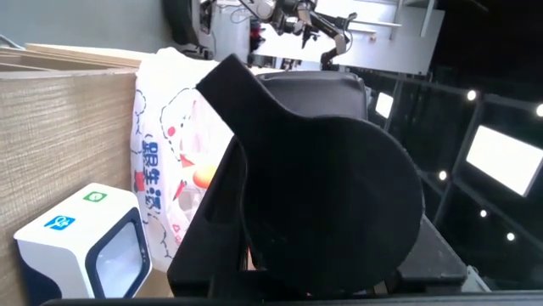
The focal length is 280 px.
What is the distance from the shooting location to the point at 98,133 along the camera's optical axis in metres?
0.301

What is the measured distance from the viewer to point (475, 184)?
11.949ft

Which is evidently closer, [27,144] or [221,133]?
[27,144]

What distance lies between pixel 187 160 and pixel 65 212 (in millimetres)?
208

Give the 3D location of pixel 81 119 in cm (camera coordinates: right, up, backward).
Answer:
(-18.7, 3.2, -27.3)

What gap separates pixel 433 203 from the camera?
4270 mm

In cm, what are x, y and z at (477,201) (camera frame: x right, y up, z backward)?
(267.1, -63.5, -352.4)

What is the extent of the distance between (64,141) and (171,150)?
0.120 meters

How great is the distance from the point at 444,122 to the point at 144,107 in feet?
16.550

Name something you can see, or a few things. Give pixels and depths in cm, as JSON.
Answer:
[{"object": "pouch", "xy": [180, 127], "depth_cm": 35.3}, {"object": "bag", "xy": [165, 170], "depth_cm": 35.6}, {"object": "scanner", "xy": [85, 246], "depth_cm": 22.1}]

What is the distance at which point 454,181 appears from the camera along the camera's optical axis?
394.6 centimetres

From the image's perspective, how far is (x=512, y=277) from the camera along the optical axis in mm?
2973

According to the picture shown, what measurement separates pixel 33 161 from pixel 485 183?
173.58 inches

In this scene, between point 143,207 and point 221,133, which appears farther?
point 221,133

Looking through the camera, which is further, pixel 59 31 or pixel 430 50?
pixel 430 50

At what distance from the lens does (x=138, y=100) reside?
13.58 inches

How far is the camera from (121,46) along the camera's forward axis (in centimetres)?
155.4

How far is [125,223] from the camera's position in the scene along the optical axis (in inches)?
10.71
